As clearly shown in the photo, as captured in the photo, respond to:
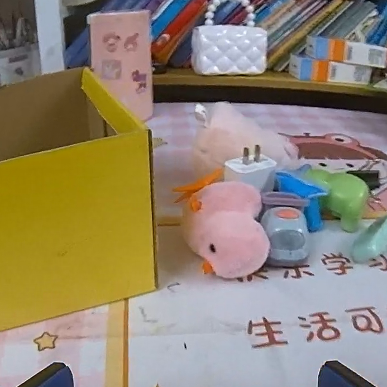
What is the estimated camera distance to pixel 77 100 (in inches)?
16.03

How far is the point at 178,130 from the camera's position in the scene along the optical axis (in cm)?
56.3

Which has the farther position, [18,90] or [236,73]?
[236,73]

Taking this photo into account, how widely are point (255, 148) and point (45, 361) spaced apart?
238 mm

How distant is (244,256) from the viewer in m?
0.28

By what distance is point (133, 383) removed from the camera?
21.7 centimetres

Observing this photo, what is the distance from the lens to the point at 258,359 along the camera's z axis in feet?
0.77

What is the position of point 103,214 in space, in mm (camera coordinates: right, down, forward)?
(-53, 12, 244)

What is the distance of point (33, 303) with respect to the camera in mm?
249

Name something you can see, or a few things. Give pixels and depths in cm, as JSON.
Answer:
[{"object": "pink plush chick", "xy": [229, 232], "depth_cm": 27.9}, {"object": "green toy", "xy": [343, 194], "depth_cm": 34.9}, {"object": "grey toy car", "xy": [285, 234], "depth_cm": 29.5}, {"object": "white pearl-handled bag", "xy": [230, 49], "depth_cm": 67.0}, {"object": "white charger plug", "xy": [250, 168], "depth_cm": 34.8}, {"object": "mint case", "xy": [377, 238], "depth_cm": 31.3}]

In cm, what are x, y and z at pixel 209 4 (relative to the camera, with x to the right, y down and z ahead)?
(2.6, -32.9, 66.8)

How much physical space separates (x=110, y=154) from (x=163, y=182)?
20.3 cm

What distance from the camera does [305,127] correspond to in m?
0.60

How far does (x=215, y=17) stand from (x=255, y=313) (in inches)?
22.58

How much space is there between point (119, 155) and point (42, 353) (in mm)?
130

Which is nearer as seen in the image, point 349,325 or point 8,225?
point 8,225

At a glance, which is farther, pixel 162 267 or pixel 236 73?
pixel 236 73

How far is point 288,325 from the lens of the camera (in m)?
0.26
